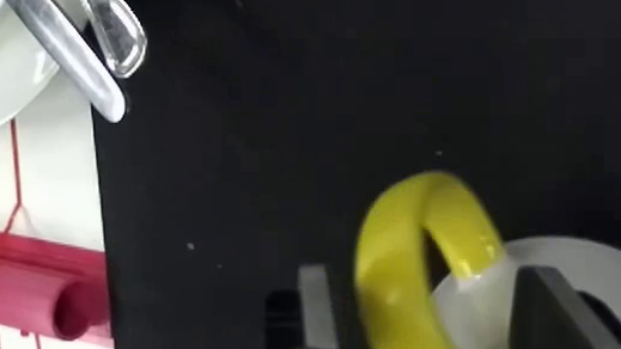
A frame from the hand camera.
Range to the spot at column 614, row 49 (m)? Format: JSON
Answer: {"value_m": 0.226}
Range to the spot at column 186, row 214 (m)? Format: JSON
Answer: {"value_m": 0.302}
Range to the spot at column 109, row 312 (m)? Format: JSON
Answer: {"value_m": 0.330}
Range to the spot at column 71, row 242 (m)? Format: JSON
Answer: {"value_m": 0.337}
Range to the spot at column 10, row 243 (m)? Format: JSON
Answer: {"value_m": 0.351}
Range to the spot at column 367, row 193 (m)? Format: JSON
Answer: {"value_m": 0.267}
